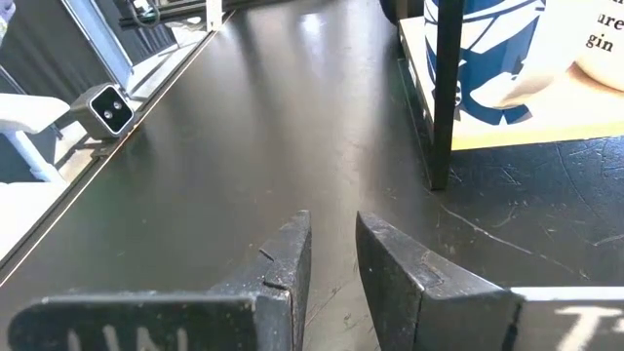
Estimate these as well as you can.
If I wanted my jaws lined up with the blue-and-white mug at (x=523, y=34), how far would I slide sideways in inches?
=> right: 3.3
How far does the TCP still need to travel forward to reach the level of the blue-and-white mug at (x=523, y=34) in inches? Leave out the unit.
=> 2.2
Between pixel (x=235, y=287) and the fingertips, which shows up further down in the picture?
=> pixel (x=235, y=287)
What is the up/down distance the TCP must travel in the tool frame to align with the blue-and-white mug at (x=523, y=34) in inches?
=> up: 2.6
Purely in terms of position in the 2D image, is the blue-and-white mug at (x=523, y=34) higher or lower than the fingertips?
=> higher
